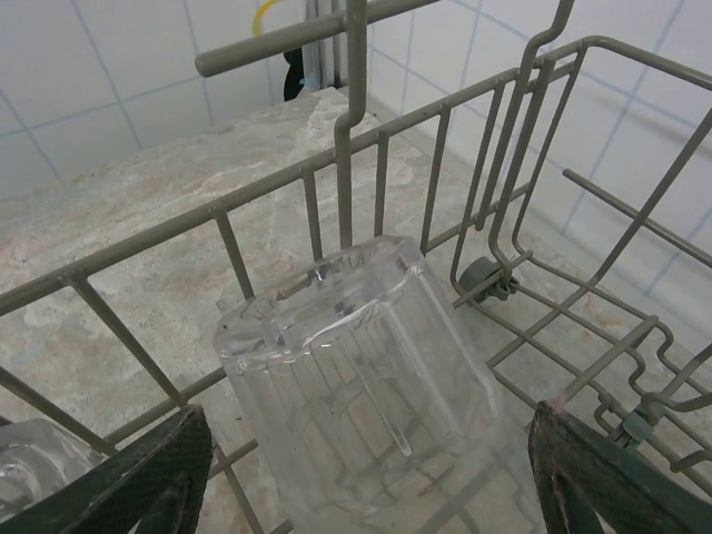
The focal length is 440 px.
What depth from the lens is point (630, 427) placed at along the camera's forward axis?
19.7 cm

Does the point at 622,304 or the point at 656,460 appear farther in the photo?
the point at 622,304

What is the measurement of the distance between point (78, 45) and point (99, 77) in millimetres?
31

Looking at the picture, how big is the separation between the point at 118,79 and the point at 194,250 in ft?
0.712

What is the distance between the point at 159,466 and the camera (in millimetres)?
73

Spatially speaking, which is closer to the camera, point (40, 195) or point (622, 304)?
point (622, 304)

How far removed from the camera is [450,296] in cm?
30.3

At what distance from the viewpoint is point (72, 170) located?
0.444m

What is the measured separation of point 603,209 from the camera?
1.091 ft

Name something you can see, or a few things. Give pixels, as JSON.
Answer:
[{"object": "clear cup", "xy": [356, 368]}]

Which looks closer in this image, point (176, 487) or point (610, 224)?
point (176, 487)

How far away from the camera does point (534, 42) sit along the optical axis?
160 mm

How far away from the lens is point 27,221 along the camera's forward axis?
0.350 metres

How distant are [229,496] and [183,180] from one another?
0.886ft

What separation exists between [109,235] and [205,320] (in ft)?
0.407

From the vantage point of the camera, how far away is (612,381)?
259mm

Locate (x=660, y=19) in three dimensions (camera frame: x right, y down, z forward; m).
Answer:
(0.173, -0.143, 0.249)

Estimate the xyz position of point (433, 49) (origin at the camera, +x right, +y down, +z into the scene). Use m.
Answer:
(0.068, -0.202, 0.402)
